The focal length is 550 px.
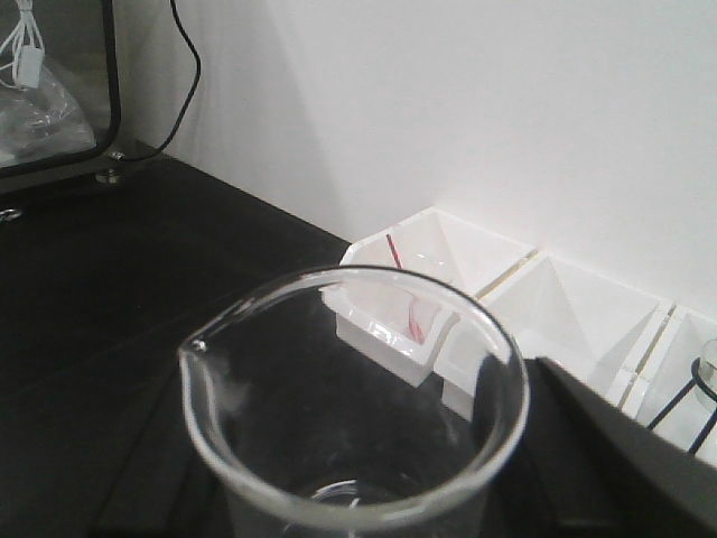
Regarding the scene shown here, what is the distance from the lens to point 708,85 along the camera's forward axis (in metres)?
0.56

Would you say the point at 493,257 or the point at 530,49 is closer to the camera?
the point at 530,49

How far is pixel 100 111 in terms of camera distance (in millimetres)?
919

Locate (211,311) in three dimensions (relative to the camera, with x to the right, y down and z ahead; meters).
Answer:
(-0.182, 0.075, 0.694)

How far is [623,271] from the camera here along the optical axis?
66.6 cm

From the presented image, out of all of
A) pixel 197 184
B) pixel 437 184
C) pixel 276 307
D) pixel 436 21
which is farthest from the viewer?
pixel 197 184

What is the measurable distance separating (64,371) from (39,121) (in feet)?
1.56

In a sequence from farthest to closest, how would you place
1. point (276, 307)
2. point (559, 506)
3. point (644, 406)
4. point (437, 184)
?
point (437, 184) > point (644, 406) > point (276, 307) > point (559, 506)

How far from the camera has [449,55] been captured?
2.348 ft

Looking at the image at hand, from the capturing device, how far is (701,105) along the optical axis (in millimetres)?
568

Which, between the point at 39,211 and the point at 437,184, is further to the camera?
the point at 39,211

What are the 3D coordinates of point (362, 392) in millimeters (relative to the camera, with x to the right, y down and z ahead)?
(1, 33, 128)

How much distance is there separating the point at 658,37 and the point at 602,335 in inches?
13.41

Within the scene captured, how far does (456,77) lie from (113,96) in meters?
0.56

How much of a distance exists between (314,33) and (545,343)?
0.55 metres

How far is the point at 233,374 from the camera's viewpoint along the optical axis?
0.375 ft

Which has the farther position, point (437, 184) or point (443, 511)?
point (437, 184)

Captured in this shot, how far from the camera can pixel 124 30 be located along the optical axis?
2.938 feet

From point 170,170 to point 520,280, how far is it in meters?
0.71

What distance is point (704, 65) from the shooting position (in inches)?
21.91

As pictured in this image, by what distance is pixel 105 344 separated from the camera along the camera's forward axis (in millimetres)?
615

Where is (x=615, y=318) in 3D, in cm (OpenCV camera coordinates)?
(31.1, 8.1, 66.9)

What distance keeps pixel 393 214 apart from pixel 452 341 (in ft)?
2.38
